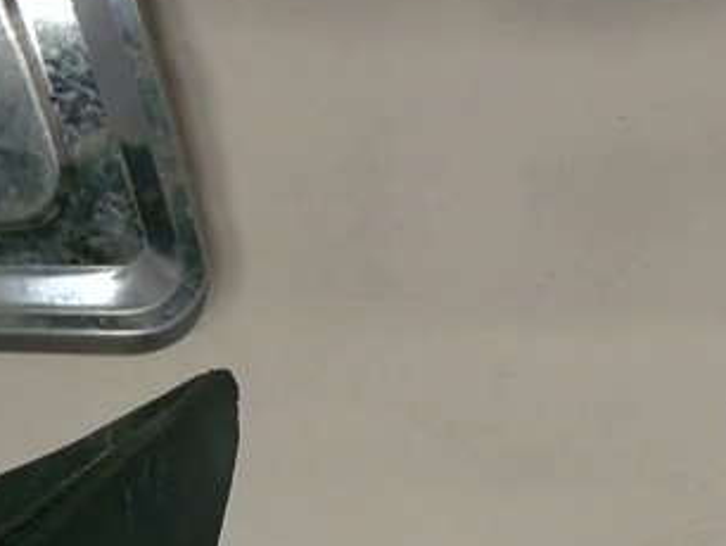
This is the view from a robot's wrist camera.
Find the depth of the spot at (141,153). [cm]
25.2
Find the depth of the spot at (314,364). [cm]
28.6
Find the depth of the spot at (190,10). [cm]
22.9
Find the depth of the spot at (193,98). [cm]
24.3
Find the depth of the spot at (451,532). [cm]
31.6
